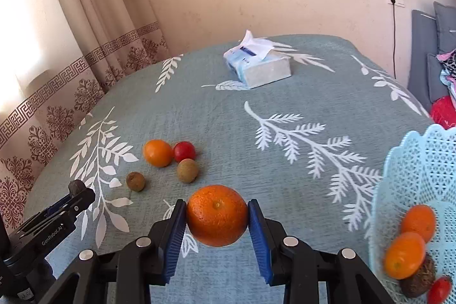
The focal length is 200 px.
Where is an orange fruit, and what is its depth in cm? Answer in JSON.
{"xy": [158, 153], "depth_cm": 25.1}
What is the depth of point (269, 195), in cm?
19.1
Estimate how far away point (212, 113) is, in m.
0.315
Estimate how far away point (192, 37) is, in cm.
101.9
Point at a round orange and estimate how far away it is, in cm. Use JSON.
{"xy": [216, 215], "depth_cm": 10.3}
